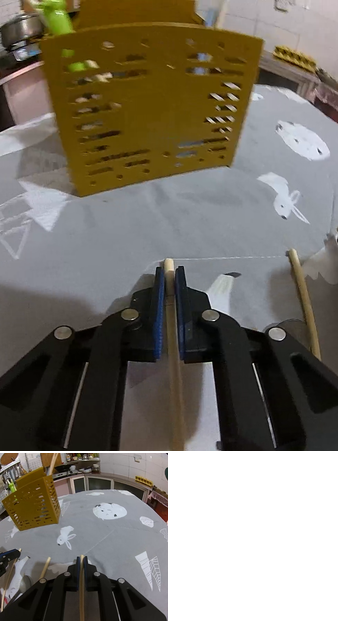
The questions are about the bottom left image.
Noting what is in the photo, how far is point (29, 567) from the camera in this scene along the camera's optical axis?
0.129 metres

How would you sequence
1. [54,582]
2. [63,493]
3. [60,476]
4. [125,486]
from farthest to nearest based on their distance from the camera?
[63,493] → [60,476] → [125,486] → [54,582]

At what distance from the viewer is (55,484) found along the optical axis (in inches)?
36.08

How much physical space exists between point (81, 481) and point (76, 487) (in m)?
0.148

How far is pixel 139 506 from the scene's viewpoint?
0.816 ft

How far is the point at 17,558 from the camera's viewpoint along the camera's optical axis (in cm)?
14.0

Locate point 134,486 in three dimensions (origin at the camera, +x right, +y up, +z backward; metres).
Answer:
(0.645, 0.632, -0.697)

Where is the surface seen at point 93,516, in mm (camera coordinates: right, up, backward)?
(26, 54, -210)

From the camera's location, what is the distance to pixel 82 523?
0.197m

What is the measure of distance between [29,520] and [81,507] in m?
0.168

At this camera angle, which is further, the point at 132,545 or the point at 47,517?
the point at 47,517

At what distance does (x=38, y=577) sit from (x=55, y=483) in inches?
47.74

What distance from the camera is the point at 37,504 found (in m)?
0.158

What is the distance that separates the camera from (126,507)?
9.45 inches

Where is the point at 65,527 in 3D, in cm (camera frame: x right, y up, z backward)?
(-4.6, 2.3, -19.2)

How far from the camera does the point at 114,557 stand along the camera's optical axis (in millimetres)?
135

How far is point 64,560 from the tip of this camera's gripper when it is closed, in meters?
0.035

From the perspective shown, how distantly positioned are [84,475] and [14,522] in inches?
55.52

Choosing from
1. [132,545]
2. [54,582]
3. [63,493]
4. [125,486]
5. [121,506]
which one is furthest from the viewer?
[63,493]

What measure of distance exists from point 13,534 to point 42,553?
0.173m

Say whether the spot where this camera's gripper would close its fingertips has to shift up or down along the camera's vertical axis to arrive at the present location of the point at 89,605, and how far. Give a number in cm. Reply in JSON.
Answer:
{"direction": "down", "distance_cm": 6.5}

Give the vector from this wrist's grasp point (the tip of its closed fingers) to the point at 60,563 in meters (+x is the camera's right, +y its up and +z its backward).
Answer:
(-0.039, -0.011, -0.006)

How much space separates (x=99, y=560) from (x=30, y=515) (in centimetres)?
20.5

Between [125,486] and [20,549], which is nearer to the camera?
[20,549]

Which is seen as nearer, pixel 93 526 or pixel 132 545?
pixel 132 545

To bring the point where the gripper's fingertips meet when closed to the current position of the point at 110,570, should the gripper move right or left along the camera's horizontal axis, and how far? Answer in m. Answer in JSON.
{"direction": "right", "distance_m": 0.048}

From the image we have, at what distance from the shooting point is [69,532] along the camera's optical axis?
180 mm
